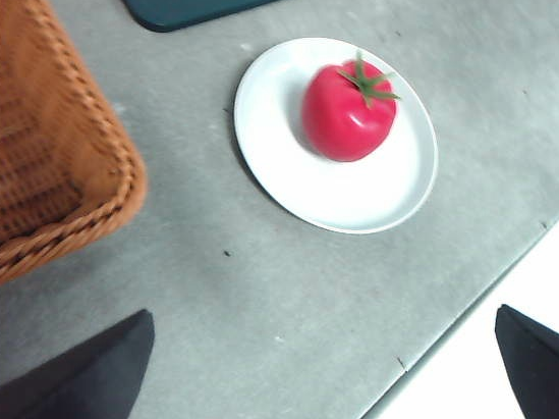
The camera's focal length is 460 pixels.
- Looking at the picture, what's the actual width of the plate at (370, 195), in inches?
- 7.5 inches
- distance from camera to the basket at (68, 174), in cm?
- 31.2 centimeters
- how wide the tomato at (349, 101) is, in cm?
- 7.3 centimeters
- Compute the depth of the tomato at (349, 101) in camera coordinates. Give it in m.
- 0.351 meters
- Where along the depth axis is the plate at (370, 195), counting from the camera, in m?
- 0.405 meters
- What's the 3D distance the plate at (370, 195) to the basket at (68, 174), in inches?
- 9.1 inches
